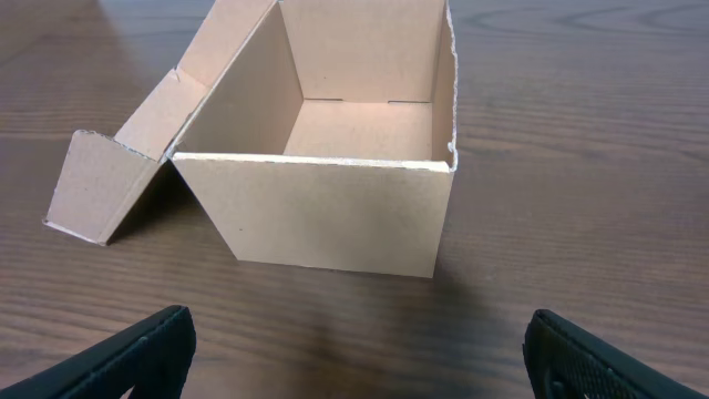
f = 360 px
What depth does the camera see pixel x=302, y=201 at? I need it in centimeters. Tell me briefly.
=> Around 18.3 centimeters.
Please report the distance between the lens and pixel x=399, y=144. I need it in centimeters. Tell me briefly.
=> Depth: 31.5 centimeters.
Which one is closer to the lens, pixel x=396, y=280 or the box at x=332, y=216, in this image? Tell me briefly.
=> I'd say the box at x=332, y=216.
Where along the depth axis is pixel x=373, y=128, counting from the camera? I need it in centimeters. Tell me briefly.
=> Its depth is about 33.2 centimeters.
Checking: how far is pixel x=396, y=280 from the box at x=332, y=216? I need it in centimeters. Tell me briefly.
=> Close to 7.1 centimeters.
